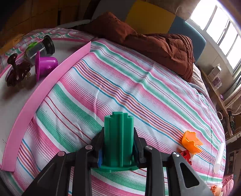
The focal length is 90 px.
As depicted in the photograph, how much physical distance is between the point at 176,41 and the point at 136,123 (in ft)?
1.419

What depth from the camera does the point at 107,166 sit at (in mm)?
76

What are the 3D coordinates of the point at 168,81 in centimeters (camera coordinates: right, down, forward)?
(14.4, -6.9, 23.3)

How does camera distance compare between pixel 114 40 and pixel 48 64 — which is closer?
pixel 48 64

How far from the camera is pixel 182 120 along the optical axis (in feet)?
0.577

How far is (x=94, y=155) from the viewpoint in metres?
0.071

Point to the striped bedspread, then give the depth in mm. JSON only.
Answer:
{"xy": [120, 84], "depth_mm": 169}

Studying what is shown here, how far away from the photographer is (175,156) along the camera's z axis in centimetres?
6.1

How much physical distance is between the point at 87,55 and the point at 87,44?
26 mm

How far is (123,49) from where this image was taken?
25.6 cm

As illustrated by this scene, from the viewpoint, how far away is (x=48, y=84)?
0.341 feet

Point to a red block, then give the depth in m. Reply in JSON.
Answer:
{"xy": [185, 155], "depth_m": 0.122}

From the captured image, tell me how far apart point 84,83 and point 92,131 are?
0.082 metres

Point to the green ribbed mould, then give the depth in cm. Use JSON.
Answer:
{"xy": [119, 140], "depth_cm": 7.7}

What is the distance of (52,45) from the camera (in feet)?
0.435

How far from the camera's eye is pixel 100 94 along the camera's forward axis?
0.480 feet

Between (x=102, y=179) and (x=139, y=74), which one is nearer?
(x=102, y=179)

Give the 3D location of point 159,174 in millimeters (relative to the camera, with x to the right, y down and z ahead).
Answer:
(28, 47, 45)

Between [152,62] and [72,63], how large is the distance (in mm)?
235

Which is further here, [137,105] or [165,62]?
[165,62]
